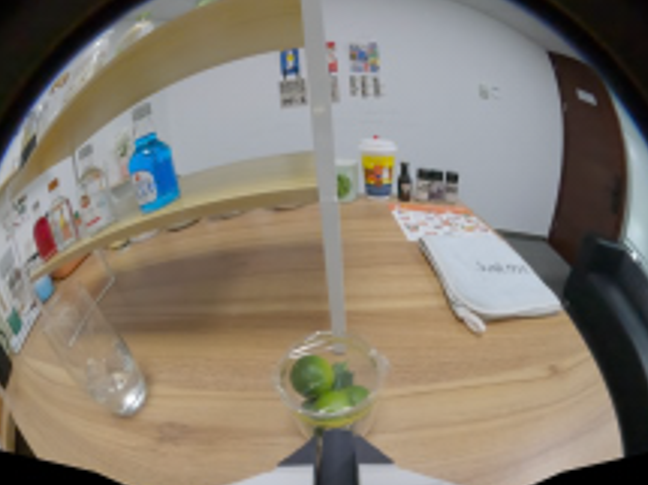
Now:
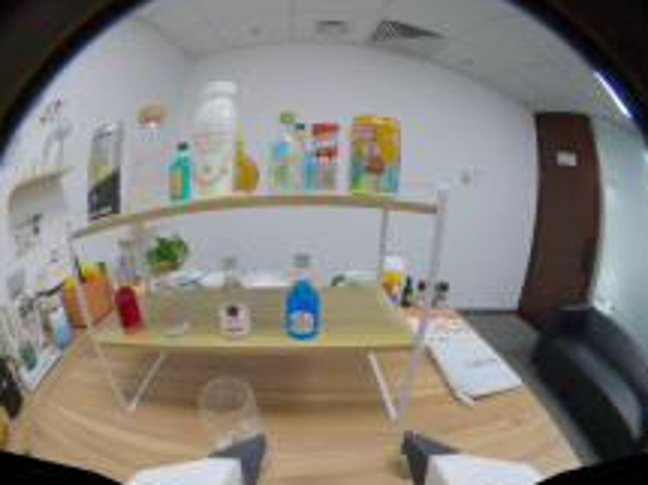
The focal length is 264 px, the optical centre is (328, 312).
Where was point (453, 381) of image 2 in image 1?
[454, 290]
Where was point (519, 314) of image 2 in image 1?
[551, 243]
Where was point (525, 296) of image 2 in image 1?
[556, 224]
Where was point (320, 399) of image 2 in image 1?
[241, 310]
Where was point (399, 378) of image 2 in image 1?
[368, 281]
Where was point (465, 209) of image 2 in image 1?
[487, 123]
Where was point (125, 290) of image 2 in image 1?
[38, 220]
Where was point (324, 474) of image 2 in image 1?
[202, 425]
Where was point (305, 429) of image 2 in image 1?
[205, 353]
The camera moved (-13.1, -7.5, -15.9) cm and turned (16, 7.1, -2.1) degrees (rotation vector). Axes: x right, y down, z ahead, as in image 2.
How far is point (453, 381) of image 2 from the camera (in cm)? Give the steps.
In image 1: (454, 290)
Lens distortion: too large to triangulate
Depth ≈ 45.8 cm
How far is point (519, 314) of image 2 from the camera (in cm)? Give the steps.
In image 1: (551, 243)
Lens distortion: too large to triangulate
Depth ≈ 246.6 cm
